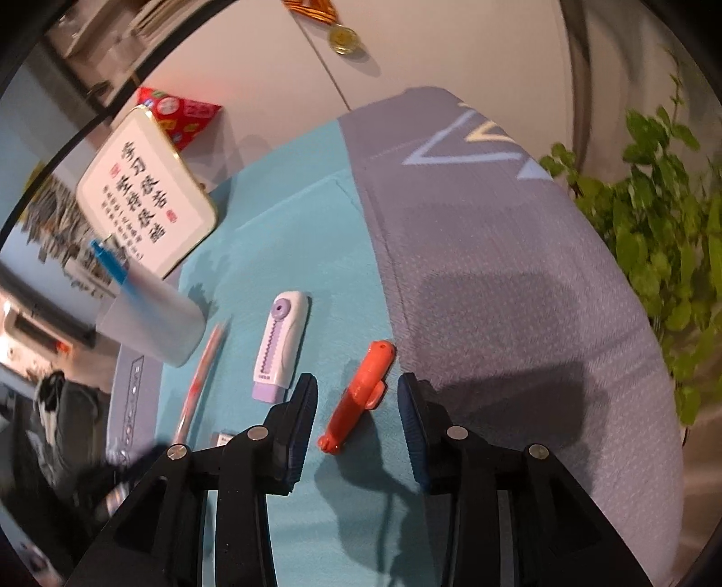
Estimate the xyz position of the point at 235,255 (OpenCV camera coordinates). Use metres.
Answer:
(-0.131, -0.056, 0.271)

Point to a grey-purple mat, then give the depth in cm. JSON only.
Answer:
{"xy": [496, 270], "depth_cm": 14.8}

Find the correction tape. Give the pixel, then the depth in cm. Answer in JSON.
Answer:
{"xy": [282, 345], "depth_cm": 16.8}

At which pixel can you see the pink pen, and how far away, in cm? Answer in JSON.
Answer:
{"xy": [198, 384], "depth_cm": 20.2}

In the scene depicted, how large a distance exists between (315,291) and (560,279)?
0.16 metres

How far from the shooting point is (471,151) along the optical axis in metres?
0.20

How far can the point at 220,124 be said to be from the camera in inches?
18.27

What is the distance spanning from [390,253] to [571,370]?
13.5cm

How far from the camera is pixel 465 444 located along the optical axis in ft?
0.23

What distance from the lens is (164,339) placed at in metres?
0.20

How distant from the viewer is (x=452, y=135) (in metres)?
0.22

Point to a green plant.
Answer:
[654, 216]

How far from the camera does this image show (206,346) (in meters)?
0.22

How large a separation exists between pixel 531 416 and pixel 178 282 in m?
0.39

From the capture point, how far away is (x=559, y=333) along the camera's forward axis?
116 mm

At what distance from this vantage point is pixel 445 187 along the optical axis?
195mm

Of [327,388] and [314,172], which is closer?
[327,388]

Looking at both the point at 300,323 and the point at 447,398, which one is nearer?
the point at 447,398

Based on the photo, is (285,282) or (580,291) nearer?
(580,291)

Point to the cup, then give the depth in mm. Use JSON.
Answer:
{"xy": [153, 320], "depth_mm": 189}

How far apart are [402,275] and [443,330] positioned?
47 millimetres

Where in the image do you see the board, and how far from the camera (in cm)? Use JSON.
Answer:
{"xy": [144, 198], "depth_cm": 28.0}

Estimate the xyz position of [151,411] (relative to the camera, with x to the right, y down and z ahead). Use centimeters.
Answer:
(-22.1, 11.0, 22.1)
